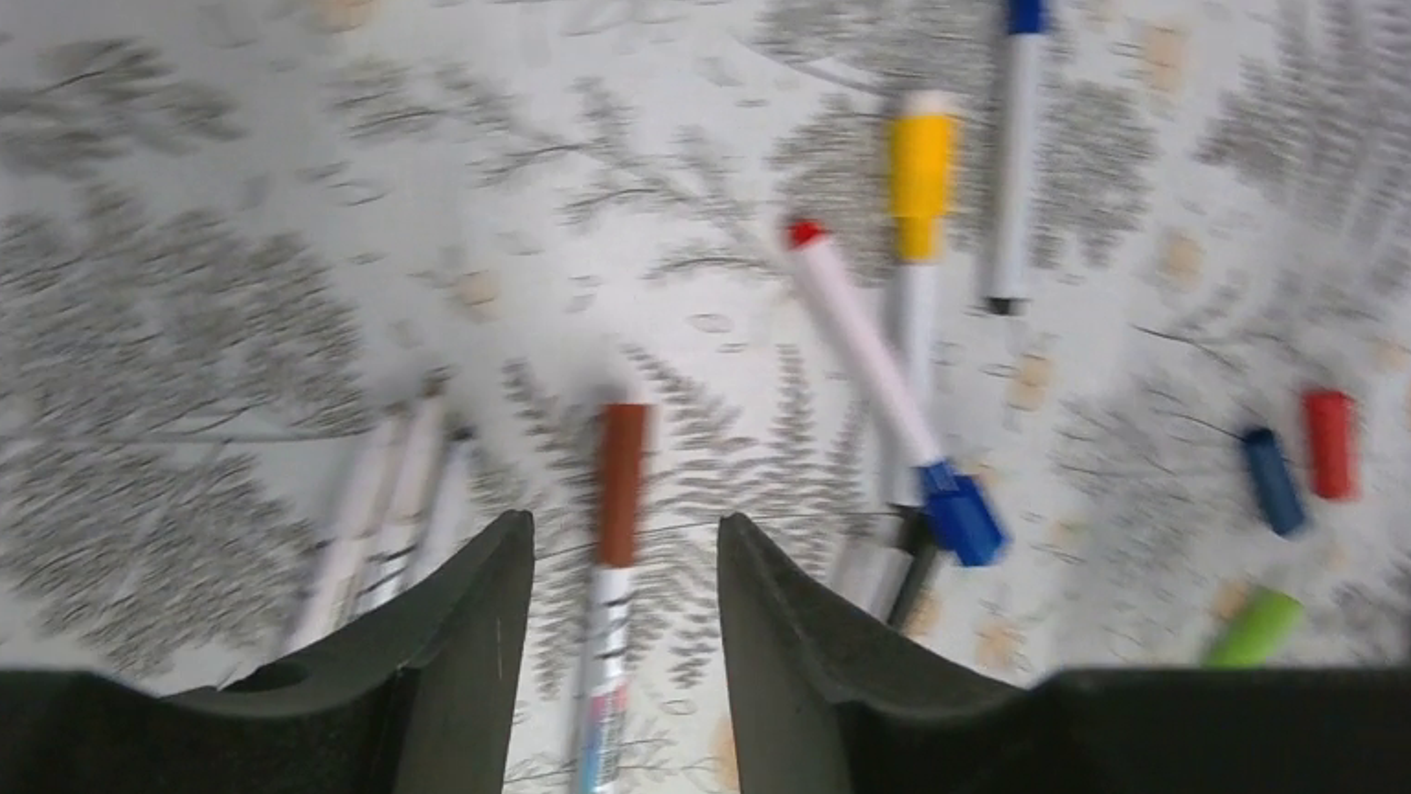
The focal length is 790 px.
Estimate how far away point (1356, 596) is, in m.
0.304
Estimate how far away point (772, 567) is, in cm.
11.2
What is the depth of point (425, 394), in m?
0.183
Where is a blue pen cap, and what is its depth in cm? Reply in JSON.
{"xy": [1274, 486], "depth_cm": 26.3}
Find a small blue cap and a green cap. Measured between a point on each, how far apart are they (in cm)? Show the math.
Small blue cap: pixel (972, 535), depth ~ 21.1 cm
Green cap: pixel (1259, 631), depth ~ 28.0 cm
Offset in the image plane ~ 14.0 cm
Depth offset = 28.0 - 21.1 = 6.9 cm
Total distance = sqrt(offset in the image plane**2 + depth offset**2) = sqrt(14.0**2 + 6.9**2) = 15.6 cm
